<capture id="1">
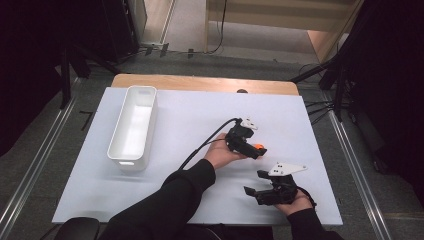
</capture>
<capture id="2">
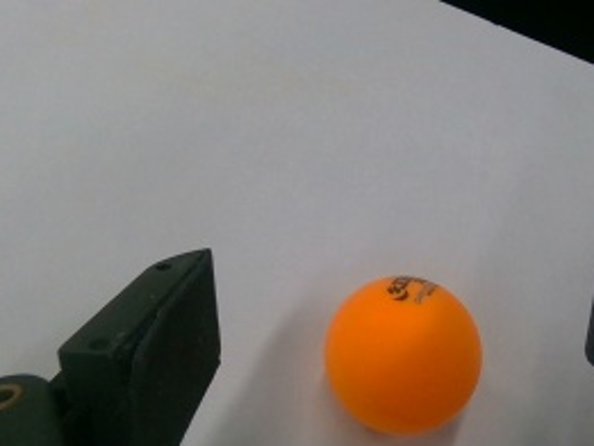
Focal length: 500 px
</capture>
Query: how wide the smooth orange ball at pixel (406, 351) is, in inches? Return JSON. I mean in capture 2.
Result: {"answer_in": 1.5}
